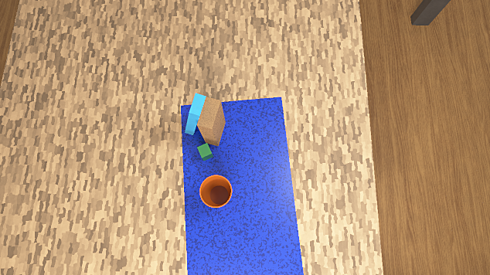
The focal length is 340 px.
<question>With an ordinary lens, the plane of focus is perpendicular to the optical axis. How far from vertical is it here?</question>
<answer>75 deg</answer>
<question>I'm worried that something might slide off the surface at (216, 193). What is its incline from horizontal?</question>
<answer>1 deg</answer>
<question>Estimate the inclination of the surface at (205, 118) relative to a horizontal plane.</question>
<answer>0 deg</answer>
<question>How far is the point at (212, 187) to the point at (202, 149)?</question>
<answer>12 cm</answer>
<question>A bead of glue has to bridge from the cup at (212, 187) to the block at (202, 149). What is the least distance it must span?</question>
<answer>8 cm</answer>
